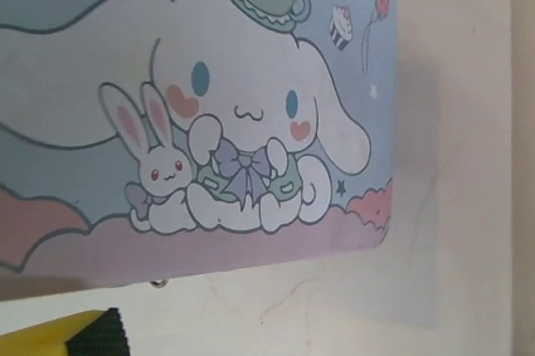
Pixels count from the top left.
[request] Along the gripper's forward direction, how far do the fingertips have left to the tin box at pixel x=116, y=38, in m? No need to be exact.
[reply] Around 0.03 m to go.
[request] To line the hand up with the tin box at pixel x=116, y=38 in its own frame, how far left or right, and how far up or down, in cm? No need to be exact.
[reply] Shift 4 cm left and 5 cm up.
